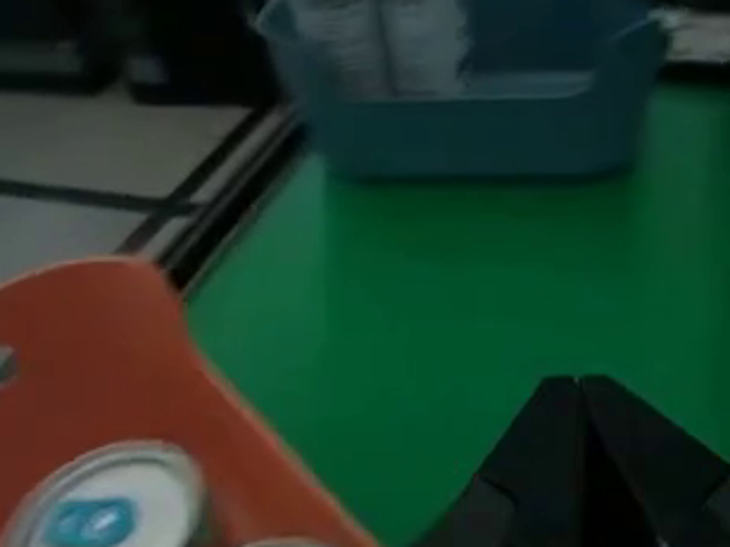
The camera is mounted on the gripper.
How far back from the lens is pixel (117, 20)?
About 263.4 cm.
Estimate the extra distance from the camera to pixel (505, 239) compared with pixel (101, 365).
About 13.8 cm.
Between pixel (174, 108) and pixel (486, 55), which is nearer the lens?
Pixel (486, 55).
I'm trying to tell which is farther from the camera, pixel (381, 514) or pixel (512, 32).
Pixel (512, 32).
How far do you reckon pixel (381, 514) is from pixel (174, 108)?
About 248.1 cm.
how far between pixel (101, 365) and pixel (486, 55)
About 43.1 cm.
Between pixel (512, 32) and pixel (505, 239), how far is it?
About 22.9 cm.
